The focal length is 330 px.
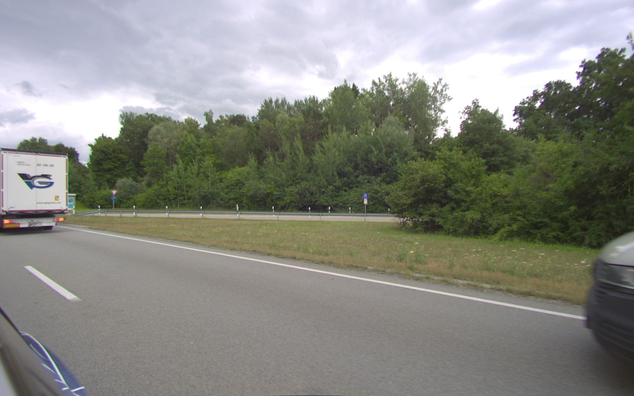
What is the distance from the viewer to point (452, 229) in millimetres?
17600

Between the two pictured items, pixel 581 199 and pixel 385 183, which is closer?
pixel 581 199

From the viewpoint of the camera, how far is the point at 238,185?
54.3m

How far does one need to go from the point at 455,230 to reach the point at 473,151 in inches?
1008

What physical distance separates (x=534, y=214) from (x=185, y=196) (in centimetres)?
5665

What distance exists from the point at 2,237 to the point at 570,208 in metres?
25.4

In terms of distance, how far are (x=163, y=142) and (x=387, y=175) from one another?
51299mm

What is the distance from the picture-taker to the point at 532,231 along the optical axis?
15070 mm

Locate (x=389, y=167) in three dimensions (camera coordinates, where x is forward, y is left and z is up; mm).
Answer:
(44053, -10361, 3800)

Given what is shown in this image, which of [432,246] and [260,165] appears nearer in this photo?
[432,246]

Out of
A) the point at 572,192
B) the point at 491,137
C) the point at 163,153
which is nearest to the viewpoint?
the point at 572,192

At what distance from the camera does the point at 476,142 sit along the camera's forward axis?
3986 cm

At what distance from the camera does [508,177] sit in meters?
19.8

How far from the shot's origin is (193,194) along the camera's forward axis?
5810cm

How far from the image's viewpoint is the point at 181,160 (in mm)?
67823

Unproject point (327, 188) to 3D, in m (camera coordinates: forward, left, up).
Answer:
(45.57, -2.07, 1.08)

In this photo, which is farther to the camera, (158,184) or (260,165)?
(158,184)

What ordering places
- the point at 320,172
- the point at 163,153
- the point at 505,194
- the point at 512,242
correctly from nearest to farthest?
the point at 512,242
the point at 505,194
the point at 320,172
the point at 163,153

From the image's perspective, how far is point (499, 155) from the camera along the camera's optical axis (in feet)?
126

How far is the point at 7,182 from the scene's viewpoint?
13.6 meters

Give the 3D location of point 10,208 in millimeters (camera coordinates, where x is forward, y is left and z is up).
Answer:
(13827, 12659, -476)

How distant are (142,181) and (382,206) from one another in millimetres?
57136

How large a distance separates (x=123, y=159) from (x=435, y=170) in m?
79.6
